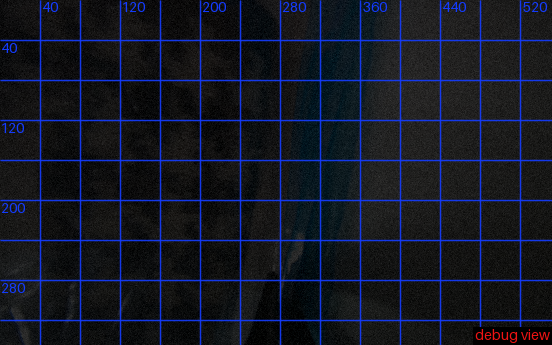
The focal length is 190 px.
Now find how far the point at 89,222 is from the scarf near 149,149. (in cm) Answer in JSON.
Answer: {"answer_cm": 2.9}
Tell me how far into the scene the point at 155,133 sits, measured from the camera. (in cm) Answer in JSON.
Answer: {"answer_cm": 6.2}
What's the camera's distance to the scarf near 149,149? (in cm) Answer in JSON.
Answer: {"answer_cm": 6.2}
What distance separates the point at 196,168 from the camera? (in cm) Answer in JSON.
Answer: {"answer_cm": 6.9}
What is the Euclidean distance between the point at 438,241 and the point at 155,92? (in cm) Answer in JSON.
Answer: {"answer_cm": 9.2}
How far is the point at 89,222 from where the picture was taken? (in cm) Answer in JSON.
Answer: {"answer_cm": 6.2}
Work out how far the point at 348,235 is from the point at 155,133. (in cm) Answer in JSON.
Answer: {"answer_cm": 7.5}
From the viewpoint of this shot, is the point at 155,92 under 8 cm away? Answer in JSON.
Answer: {"answer": true}
